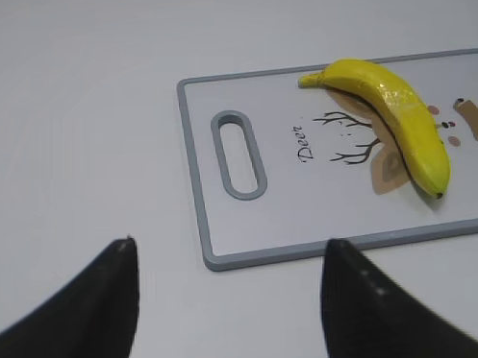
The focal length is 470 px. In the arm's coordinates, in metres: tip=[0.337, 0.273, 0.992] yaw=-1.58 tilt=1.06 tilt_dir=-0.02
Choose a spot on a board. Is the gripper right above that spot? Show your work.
Board: pixel (200, 183)
Going straight down, the gripper lands: below the image
Offset right in the image ≈ -0.018 m
Offset up in the image ≈ 0.196 m
Image right, in the arm's axes = (cos(yaw), sin(yaw)) = (cos(-1.58), sin(-1.58)) = (-0.009, -1.000)
Image up, in the arm's axes = (-sin(yaw), cos(yaw)) = (1.000, -0.009)
Move = offset right · image right + offset up · image up = -0.018 · (-0.009, -1.000) + 0.196 · (1.000, -0.009) = (0.196, 0.016) m
New position = tip + move = (0.337, 0.273) + (0.196, 0.016) = (0.533, 0.289) m
Length of the move = √(0.196² + 0.016²) = 0.197 m
Lined up (within 0.02 m)? 0.197 ≥ 0.02, so no
